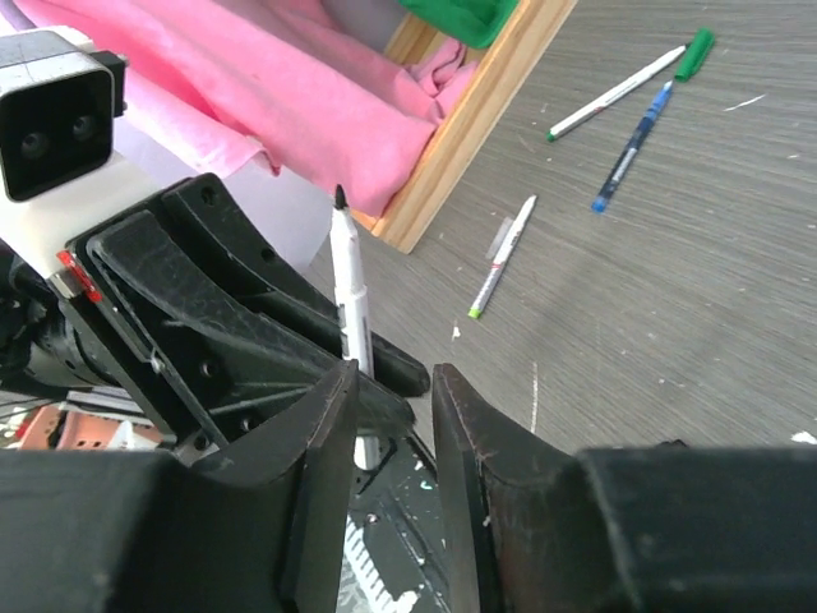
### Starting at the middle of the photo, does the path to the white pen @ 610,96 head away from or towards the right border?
towards

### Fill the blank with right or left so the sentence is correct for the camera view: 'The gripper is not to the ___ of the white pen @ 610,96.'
right

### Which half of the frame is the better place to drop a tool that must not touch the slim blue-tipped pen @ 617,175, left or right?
left

